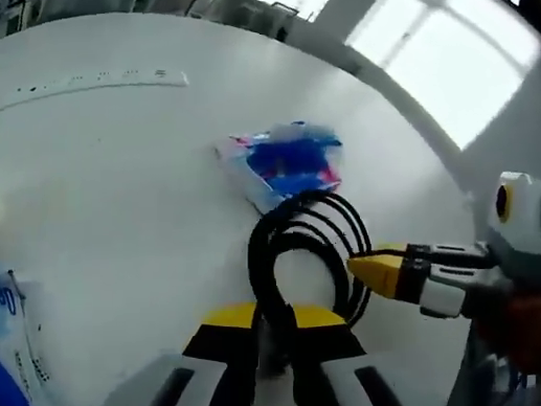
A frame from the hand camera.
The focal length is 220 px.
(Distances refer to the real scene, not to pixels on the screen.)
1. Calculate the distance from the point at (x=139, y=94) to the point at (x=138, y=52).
165 mm
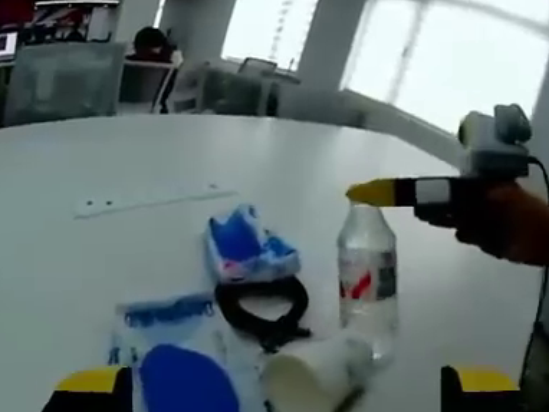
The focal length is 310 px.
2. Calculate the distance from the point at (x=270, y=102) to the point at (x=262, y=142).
833 mm
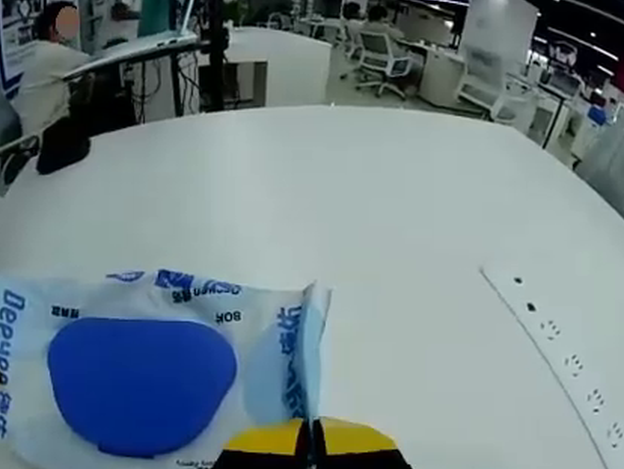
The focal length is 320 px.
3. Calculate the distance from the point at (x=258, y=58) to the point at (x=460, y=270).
1935 mm
